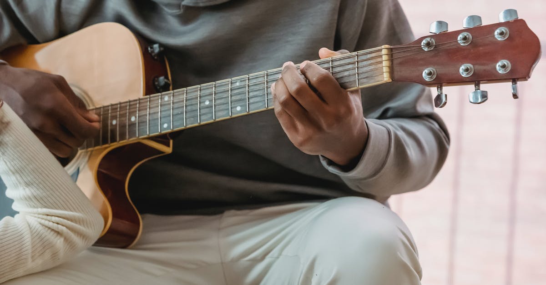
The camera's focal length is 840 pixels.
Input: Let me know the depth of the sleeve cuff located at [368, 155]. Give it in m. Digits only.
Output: 1.124
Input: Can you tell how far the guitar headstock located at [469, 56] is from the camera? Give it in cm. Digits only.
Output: 100.5
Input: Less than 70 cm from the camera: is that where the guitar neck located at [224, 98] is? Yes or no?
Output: No
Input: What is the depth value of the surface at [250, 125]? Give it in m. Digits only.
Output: 1.294
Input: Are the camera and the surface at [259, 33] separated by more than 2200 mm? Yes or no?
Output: No
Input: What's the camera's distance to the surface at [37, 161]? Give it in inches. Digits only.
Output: 45.1
